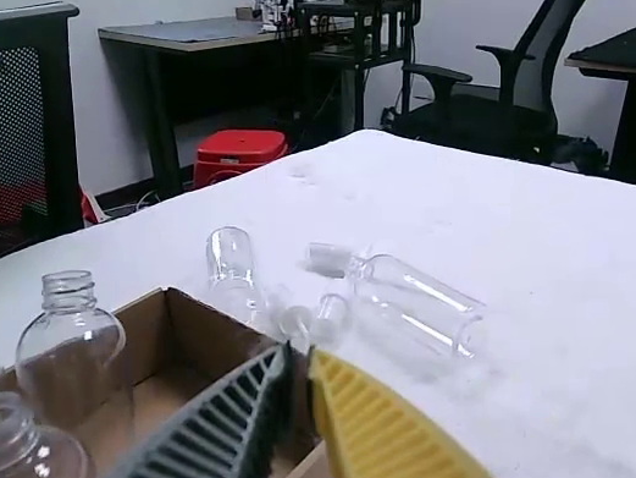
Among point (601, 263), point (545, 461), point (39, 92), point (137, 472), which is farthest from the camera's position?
point (39, 92)

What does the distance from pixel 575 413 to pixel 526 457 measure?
0.170ft

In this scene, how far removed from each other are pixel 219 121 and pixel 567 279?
2132 mm

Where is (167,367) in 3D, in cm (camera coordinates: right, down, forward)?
(-10.3, 8.9, 38.4)

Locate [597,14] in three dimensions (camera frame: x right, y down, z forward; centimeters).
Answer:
(107.2, -86.1, 208.5)

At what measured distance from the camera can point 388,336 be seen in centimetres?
40.9

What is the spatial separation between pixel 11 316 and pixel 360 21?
66.45 inches

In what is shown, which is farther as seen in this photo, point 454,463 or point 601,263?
point 601,263

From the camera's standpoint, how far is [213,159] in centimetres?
198.8

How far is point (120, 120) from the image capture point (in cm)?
227.2

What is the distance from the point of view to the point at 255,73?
7.876ft

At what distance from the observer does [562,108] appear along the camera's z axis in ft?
7.286

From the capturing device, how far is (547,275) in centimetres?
46.9

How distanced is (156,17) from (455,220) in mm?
2078

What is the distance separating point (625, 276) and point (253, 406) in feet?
1.471

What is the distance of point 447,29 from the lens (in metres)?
2.458

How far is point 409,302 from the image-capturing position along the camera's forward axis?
44.7 centimetres

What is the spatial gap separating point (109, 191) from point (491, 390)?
220.6cm

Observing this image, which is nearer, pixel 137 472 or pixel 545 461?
pixel 137 472

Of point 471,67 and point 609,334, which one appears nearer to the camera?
point 609,334

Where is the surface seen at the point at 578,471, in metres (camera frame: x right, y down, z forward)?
(0.145, 0.129, 0.301)

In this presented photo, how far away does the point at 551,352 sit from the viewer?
38.6cm

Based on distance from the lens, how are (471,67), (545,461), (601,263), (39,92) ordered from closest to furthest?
(545,461)
(601,263)
(39,92)
(471,67)
